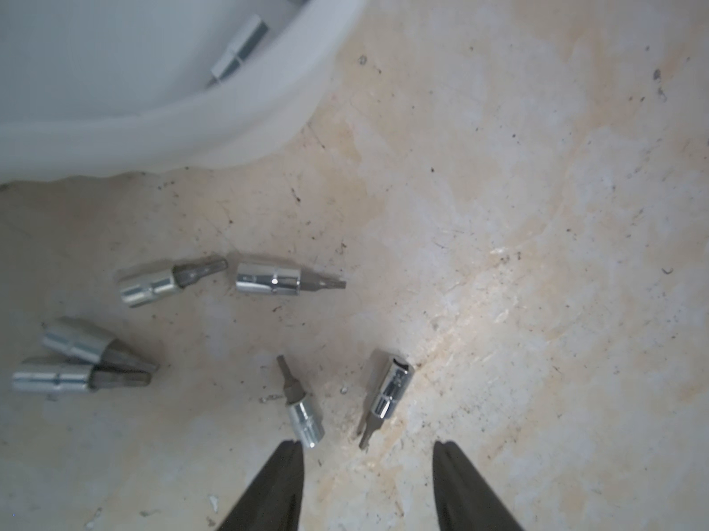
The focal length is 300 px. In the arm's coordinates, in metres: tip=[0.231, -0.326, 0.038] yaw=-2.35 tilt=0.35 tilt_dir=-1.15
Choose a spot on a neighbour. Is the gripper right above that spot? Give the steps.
Neighbour: pixel (305, 414)
Spot straight below the gripper: (347, 400)
Offset right in the picture ≈ -0.016 m
Offset up in the picture ≈ -0.001 m
Picture right, in the arm's axes = (cos(yaw), sin(yaw)) = (cos(-2.35), sin(-2.35)) = (-0.703, -0.711)
Picture up, in the arm's axes = (-sin(yaw), cos(yaw)) = (0.711, -0.703)
Move = offset right · picture right + offset up · picture up = -0.016 · (-0.703, -0.711) + (-0.001) · (0.711, -0.703) = (0.011, 0.012) m
Target = tip + move = (0.231, -0.326) + (0.011, 0.012) = (0.242, -0.314) m
Length of the move = √(0.011² + 0.012²) = 0.016 m
Lined up (within 0.02 m)? 0.016 < 0.02, so yes
